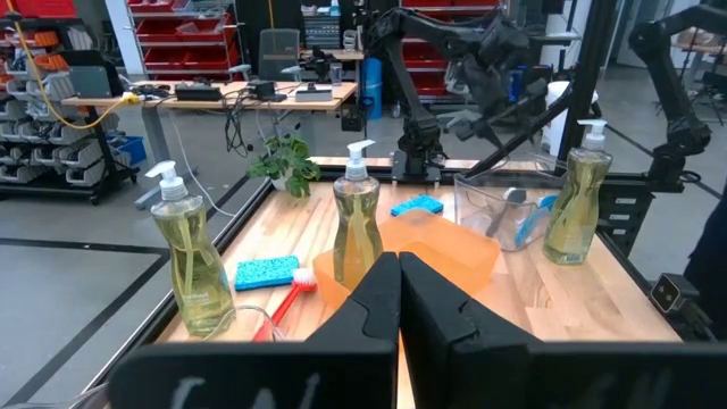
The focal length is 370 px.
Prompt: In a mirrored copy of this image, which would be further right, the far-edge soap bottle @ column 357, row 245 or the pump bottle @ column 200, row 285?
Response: The pump bottle

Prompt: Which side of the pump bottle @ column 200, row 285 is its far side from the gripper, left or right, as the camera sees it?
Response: Left

